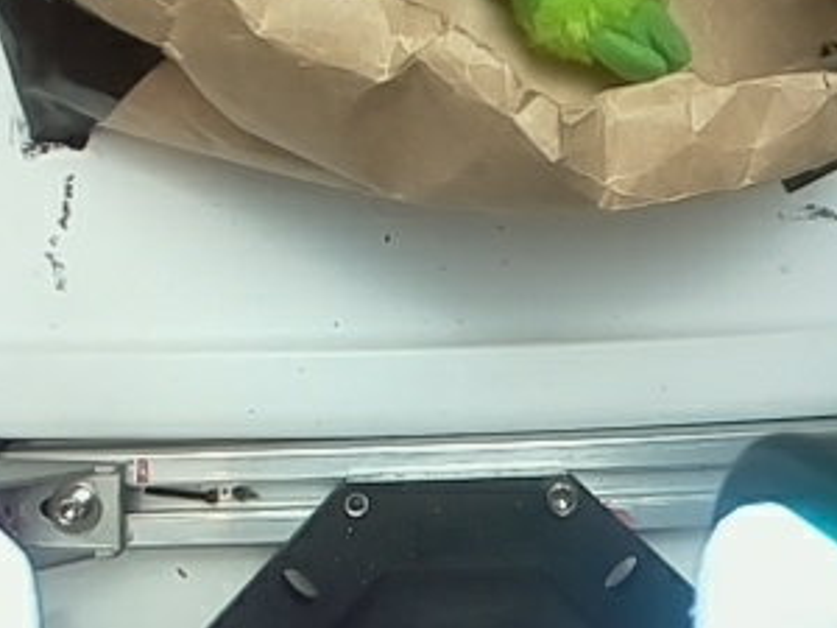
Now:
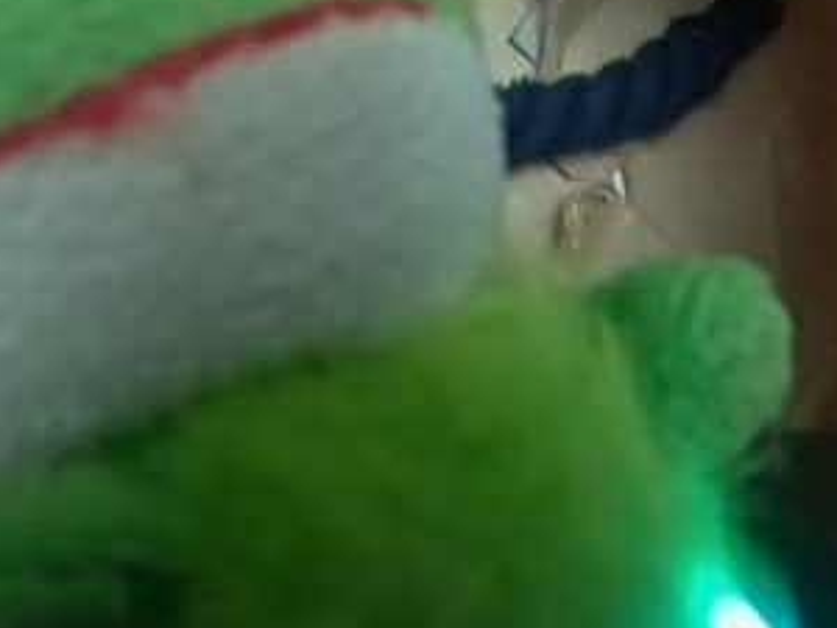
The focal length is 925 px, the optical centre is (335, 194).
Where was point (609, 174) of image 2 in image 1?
out of view
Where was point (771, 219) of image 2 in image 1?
out of view
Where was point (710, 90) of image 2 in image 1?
out of view
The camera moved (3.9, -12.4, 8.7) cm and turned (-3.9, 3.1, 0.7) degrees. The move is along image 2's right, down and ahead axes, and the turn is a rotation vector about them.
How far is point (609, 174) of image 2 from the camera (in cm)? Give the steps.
In image 1: out of view, so can't triangulate
Depth by eye ≈ 21.2 cm
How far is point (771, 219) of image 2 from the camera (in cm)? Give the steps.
In image 1: out of view, so can't triangulate
Depth by eye ≈ 21.2 cm
